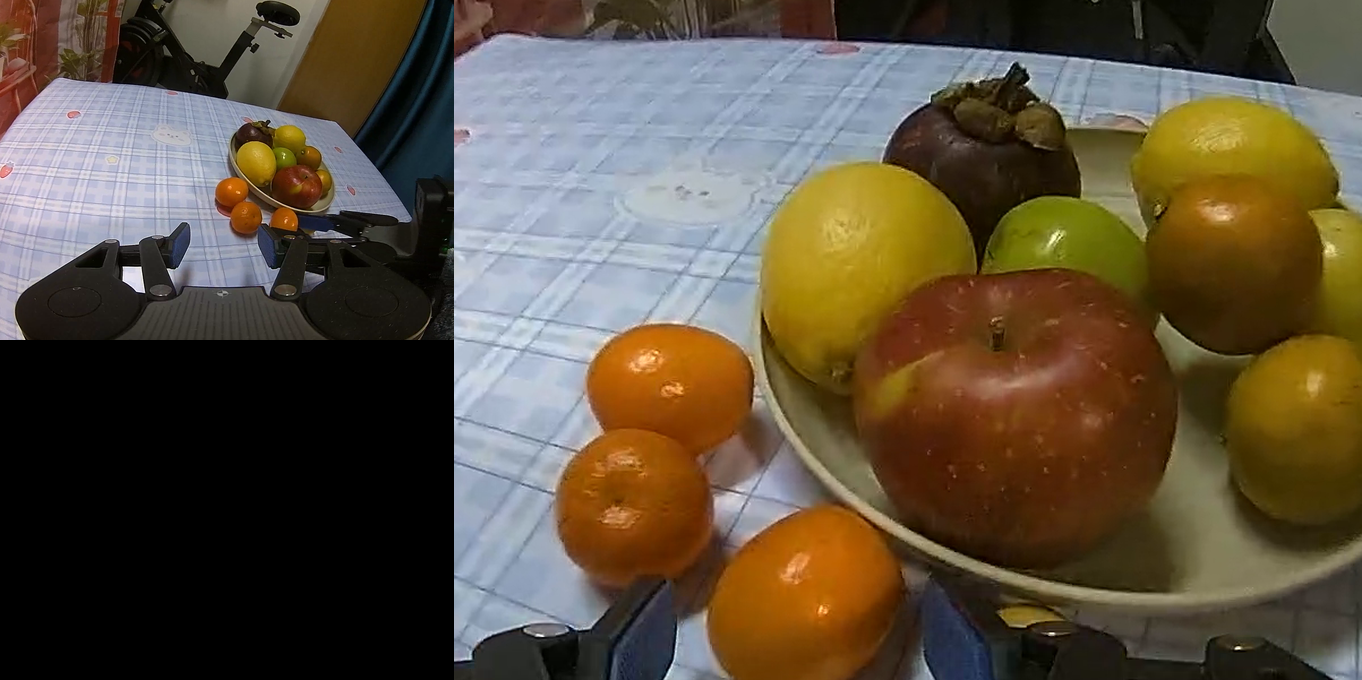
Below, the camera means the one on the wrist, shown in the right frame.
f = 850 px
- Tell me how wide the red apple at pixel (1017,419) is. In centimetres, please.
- I'd put it at 6.2 centimetres.
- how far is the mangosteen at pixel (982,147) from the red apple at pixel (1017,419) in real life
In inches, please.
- Somewhere around 4.3 inches.
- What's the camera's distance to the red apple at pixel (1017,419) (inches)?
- I'd estimate 5.6 inches.
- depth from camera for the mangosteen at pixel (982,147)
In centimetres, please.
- That's 22.5 centimetres.
